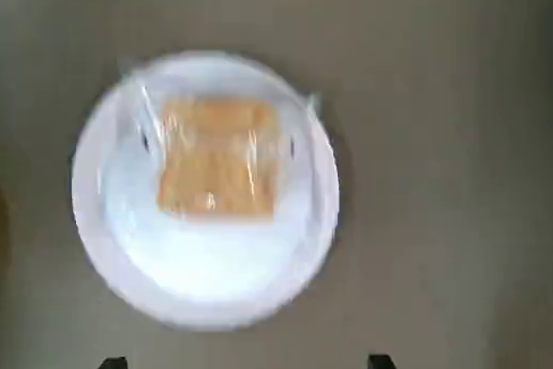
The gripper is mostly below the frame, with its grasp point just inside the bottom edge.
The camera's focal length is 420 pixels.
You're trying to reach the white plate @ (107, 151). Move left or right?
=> Left, judging by the image.
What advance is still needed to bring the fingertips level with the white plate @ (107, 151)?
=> Roughly 0.151m ahead of the tips.
